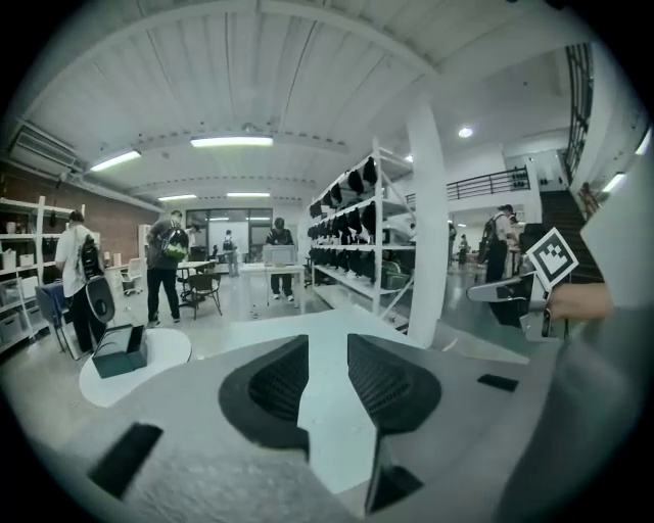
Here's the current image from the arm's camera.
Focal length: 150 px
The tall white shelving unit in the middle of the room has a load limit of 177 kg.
<question>What's the range from the camera to point (x=234, y=182)? Roughly is fine.</question>
<answer>About 12 feet.</answer>
<question>Who is nearer to the camera, point (x=302, y=144) or the point located at (x=337, y=320)?</question>
<answer>Pretty sure it's the point located at (x=337, y=320).</answer>
<question>Tell me if point (x=194, y=270) is farther away than point (x=317, y=194).</question>
<answer>no</answer>
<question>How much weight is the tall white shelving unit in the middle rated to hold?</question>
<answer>The tall white shelving unit is rated to hold 177 kg.</answer>
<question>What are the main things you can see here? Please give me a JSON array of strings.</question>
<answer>["people", "shelves", "chairs", "tables", "dark box", "white pillar", "ceiling lights", "staircase", "railing", "black-and-white square marker", "gripper fingers"]</answer>
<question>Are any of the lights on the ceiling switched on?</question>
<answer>Yes, several of the ceiling lights are glowing.</answer>
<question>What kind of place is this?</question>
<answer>A large indoor workshop or store-like space</answer>
